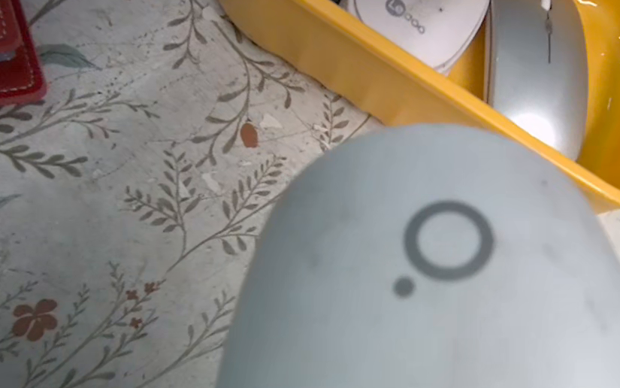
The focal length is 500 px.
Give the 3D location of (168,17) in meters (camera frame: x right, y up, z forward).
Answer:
(-0.057, 0.070, 0.241)

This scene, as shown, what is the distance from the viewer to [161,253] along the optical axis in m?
0.211

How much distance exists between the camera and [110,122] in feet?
0.732

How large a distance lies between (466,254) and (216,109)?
0.189 m

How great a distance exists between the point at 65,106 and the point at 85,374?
0.096 meters

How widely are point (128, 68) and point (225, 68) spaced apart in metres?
0.038

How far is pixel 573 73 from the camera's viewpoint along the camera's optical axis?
9.36 inches

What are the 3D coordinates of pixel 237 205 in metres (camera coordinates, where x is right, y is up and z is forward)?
(-0.028, -0.006, 0.222)

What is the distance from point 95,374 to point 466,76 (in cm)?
20.4

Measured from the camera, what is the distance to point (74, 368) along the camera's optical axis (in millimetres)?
195

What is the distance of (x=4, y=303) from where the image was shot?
199 mm

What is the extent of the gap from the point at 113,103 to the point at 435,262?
0.197m

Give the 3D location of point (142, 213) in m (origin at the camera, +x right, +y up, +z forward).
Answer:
(-0.063, -0.009, 0.215)

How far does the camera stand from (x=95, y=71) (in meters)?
0.228

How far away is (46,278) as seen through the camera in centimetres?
20.3

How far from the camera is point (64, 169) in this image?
21.5cm

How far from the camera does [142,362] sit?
0.653 ft
